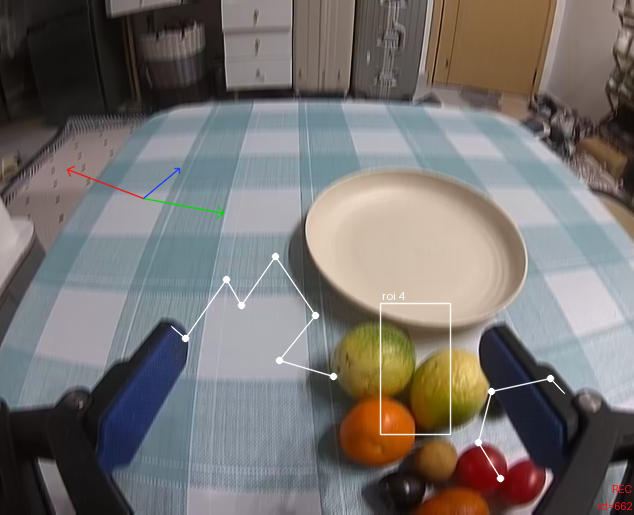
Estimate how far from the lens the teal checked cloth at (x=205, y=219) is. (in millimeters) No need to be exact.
376 millimetres
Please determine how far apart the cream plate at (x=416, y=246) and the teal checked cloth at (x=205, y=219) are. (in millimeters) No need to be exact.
228 millimetres
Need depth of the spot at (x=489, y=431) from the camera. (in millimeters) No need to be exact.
214 millimetres
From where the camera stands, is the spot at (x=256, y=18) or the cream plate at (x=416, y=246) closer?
The cream plate at (x=416, y=246)
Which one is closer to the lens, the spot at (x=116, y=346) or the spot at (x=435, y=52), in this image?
The spot at (x=116, y=346)
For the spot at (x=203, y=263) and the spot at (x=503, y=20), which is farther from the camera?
The spot at (x=503, y=20)
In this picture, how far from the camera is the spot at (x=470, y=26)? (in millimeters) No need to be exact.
1968 millimetres
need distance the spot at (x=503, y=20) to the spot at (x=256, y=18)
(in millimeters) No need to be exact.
1837 millimetres
